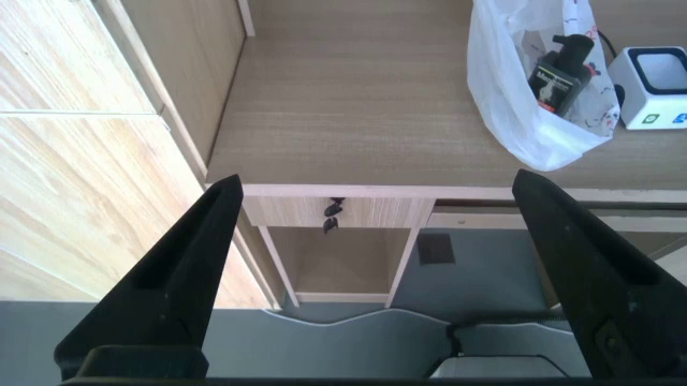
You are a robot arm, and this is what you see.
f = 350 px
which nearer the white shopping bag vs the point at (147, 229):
the white shopping bag
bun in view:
no
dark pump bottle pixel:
(558, 75)
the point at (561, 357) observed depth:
40 inches
